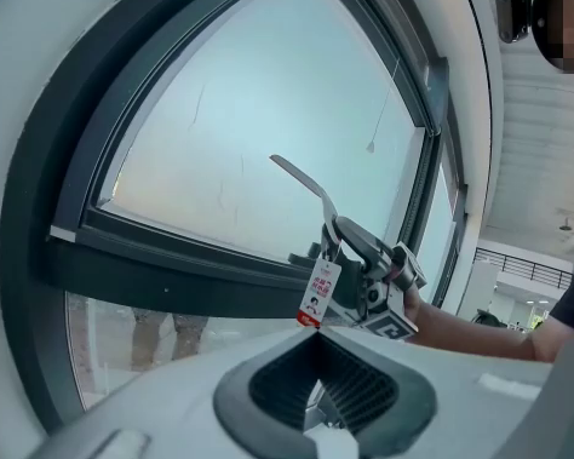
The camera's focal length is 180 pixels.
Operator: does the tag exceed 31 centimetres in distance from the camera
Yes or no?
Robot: no
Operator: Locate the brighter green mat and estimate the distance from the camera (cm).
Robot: brighter green mat not found
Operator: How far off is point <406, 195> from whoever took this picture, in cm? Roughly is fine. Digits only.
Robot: 62
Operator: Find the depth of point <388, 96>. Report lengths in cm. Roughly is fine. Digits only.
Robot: 50
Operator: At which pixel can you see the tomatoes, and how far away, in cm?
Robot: not in the image
